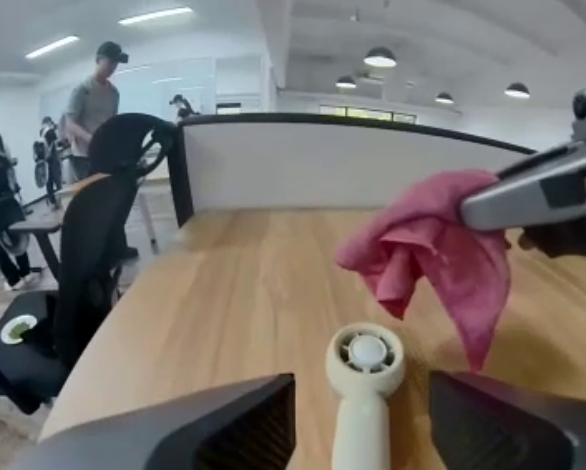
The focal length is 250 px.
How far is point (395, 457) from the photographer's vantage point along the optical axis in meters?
0.139

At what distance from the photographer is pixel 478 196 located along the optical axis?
0.118 m

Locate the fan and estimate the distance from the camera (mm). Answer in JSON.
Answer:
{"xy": [359, 407], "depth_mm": 160}

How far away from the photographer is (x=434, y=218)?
0.140 m

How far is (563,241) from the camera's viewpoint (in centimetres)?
10.7

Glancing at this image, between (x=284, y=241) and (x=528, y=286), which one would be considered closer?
(x=528, y=286)

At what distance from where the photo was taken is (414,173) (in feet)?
2.301

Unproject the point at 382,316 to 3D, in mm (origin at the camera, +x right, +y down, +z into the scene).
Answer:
(111, 105, 295)

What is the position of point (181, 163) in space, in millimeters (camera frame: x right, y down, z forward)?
(-314, -197, 704)

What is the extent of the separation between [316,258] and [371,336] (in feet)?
0.808

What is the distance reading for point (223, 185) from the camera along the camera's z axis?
725 millimetres

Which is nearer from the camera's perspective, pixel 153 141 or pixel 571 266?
pixel 571 266

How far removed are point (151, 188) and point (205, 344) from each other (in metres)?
1.334

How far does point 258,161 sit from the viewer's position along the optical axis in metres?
0.700

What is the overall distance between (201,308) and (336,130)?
556mm

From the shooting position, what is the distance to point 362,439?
0.451 feet

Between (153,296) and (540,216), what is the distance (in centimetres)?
45.3

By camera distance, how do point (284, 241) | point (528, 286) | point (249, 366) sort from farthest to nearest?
point (284, 241), point (528, 286), point (249, 366)
